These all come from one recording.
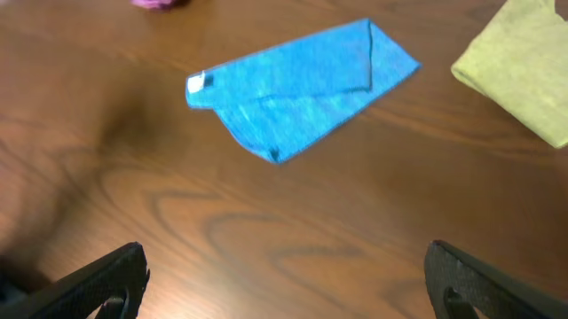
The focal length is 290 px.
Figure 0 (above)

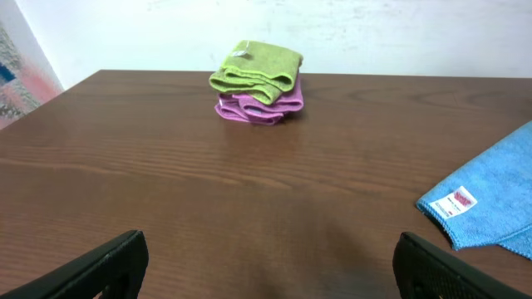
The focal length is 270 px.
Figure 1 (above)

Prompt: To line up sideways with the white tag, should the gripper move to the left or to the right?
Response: Right.

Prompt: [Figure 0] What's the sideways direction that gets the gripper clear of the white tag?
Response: Right.

